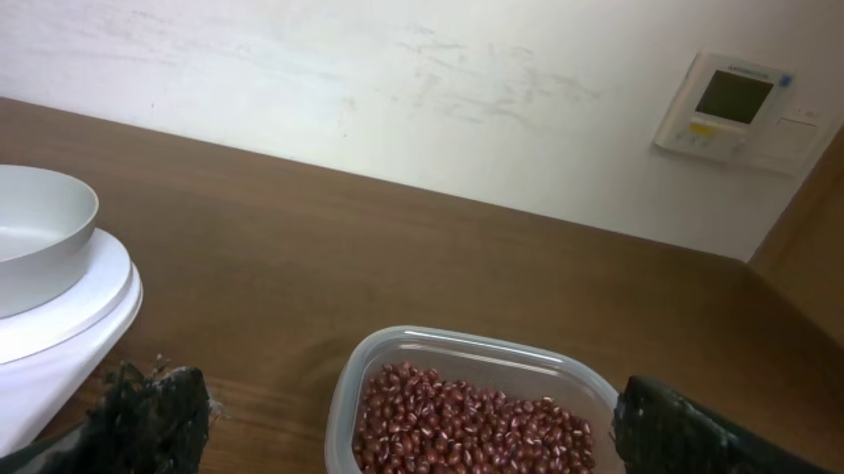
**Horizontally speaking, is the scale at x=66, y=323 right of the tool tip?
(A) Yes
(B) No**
(B)

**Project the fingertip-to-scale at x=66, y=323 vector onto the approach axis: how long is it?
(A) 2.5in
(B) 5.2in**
(B)

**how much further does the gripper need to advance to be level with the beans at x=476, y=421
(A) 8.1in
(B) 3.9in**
(B)

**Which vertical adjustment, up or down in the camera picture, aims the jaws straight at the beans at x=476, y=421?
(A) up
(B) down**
(B)

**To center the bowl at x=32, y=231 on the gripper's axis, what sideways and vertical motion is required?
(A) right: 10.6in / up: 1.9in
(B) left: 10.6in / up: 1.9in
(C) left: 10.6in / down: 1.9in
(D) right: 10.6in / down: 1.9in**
(C)

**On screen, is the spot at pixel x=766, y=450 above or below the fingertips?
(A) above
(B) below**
(B)

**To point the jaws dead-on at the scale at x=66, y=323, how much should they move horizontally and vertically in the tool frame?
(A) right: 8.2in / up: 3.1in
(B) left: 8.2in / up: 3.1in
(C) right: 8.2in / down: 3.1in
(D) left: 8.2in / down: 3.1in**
(D)

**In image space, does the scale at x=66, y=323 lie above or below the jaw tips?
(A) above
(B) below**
(A)

